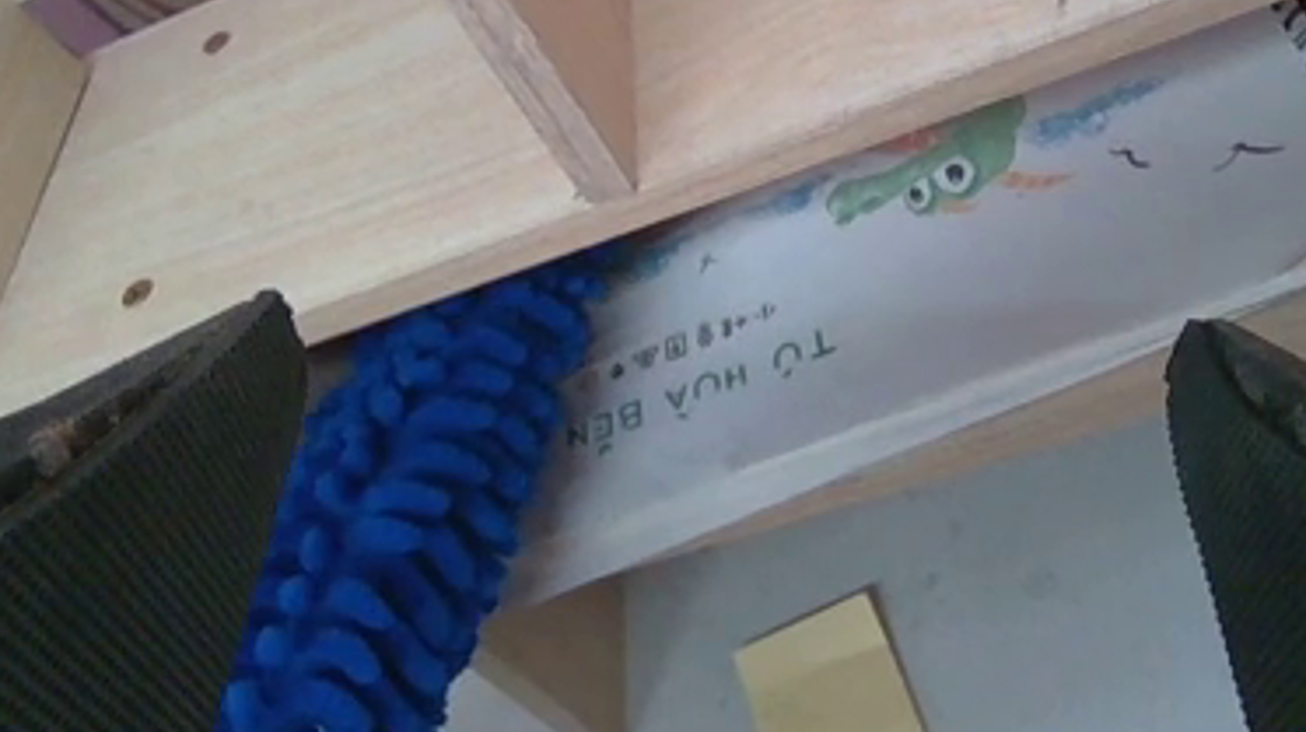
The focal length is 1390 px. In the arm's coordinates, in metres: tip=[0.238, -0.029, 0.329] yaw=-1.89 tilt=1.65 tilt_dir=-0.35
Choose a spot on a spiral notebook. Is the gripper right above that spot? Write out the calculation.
Spiral notebook: at (929, 285)
Where the gripper would land: (943, 639)
Offset right in the image ≈ -0.023 m
Offset up in the image ≈ 0.156 m
Image right, in the arm's axes = (cos(yaw), sin(yaw)) = (cos(-1.89), sin(-1.89)) = (-0.314, -0.949)
Image up, in the arm's axes = (-sin(yaw), cos(yaw)) = (0.949, -0.314)
Move = offset right · image right + offset up · image up = -0.023 · (-0.314, -0.949) + 0.156 · (0.949, -0.314) = (0.155, -0.027) m
Target = tip + move = (0.238, -0.029) + (0.155, -0.027) = (0.393, -0.056) m
Length of the move = √(0.155² + (-0.027)²) = 0.157 m
Lined up (within 0.02 m)? 0.157 ≥ 0.02, so no
